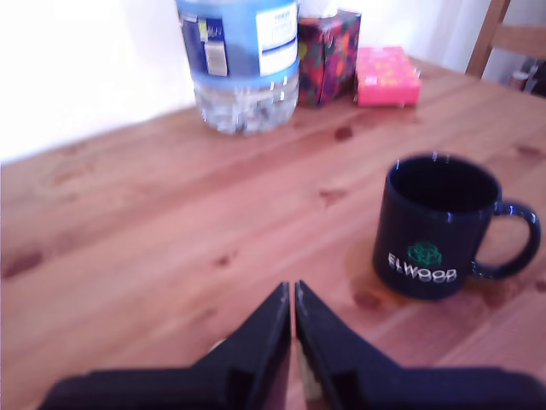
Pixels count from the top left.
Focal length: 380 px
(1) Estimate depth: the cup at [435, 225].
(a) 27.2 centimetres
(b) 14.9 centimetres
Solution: a
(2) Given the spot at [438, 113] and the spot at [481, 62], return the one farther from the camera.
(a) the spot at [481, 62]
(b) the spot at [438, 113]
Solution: a
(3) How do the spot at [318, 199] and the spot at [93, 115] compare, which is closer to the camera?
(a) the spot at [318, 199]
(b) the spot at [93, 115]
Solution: a
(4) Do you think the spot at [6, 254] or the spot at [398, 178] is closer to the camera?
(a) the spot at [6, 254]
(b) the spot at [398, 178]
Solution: b
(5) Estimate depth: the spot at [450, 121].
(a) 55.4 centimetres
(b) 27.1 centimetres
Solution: a
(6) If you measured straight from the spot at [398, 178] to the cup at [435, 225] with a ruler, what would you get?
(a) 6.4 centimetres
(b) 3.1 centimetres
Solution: a
